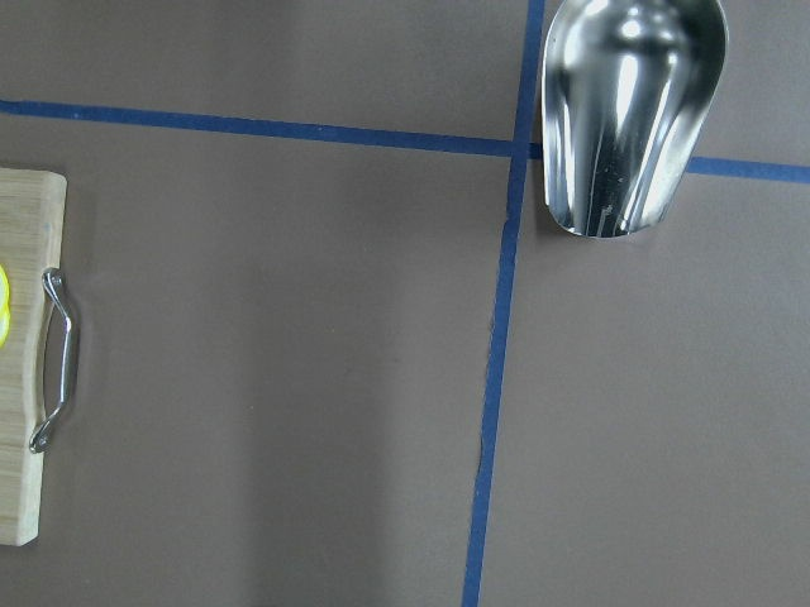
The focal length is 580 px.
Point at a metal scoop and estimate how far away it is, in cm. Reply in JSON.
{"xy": [630, 66], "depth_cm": 32.4}
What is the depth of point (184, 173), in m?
0.38
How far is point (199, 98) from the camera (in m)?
0.38
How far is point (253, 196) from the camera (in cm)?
37.5
